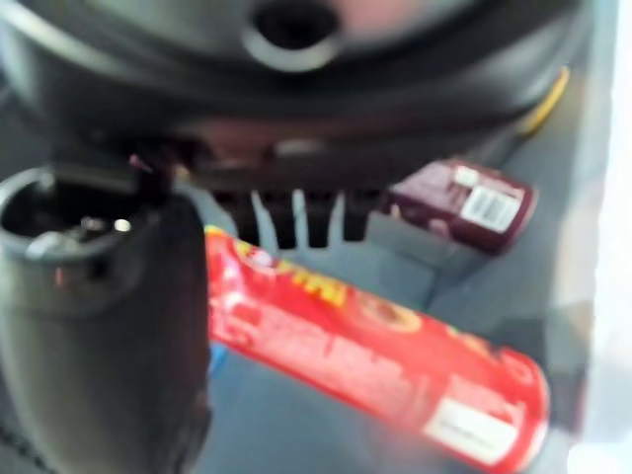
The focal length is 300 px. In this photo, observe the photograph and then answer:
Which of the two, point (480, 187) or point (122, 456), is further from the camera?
point (480, 187)

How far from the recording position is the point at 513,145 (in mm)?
333

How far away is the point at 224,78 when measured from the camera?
0.04m

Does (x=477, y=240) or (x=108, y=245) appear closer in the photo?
(x=108, y=245)

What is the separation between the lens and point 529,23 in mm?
39

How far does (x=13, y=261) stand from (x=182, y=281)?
0.03 meters

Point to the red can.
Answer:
(375,356)

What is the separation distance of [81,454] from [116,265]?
56 mm

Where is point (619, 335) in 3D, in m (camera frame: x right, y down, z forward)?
(0.136, 0.039, 0.131)

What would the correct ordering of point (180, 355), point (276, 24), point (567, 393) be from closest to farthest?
point (276, 24), point (180, 355), point (567, 393)

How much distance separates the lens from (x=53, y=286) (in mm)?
64

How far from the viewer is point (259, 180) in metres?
0.07

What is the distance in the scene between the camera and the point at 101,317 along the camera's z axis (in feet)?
0.22

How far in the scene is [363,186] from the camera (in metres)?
0.08

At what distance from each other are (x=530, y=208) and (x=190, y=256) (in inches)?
10.61

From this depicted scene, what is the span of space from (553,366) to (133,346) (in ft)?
0.64

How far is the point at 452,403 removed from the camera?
6.04 inches

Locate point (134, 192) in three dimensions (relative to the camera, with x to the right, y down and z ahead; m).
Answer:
(-0.040, -0.012, 0.066)
